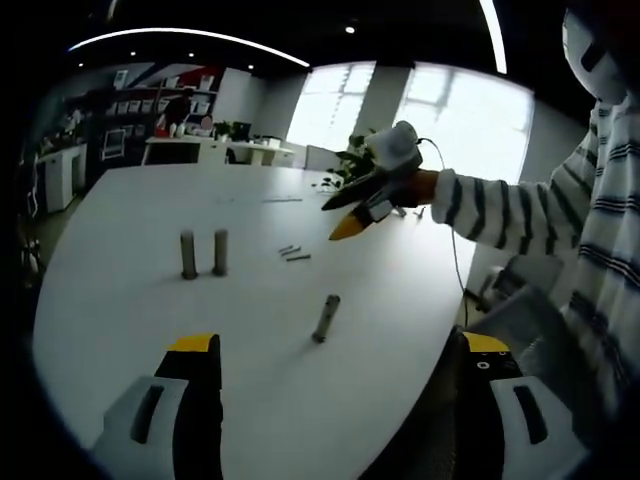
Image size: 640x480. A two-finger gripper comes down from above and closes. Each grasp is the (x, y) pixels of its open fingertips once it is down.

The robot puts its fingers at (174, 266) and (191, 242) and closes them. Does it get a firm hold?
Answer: Yes

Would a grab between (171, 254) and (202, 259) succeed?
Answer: Yes

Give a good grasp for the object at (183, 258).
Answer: [[173, 255], [201, 253]]

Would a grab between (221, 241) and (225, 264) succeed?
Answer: Yes

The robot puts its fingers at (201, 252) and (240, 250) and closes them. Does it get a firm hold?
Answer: Yes

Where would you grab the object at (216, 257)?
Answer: [[205, 253], [235, 250]]

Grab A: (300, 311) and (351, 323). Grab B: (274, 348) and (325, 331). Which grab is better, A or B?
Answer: A

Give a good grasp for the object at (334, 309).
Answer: [[306, 321], [344, 315]]

